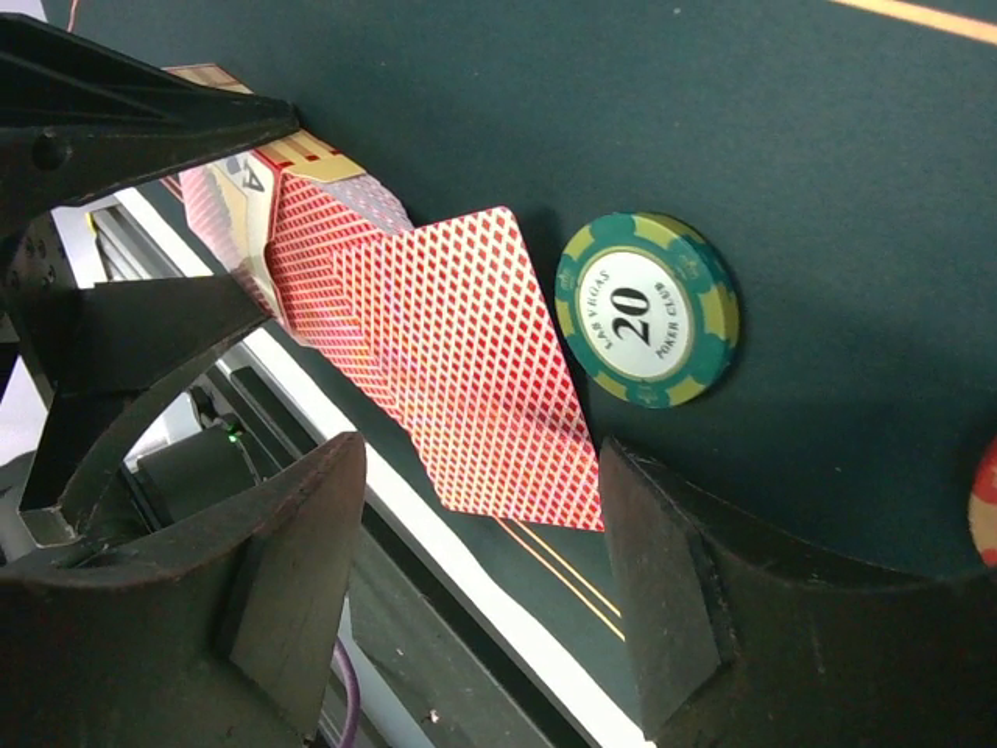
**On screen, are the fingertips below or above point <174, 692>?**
Above.

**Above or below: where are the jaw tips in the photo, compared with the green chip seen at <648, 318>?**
Below.

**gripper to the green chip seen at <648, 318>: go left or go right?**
Right.

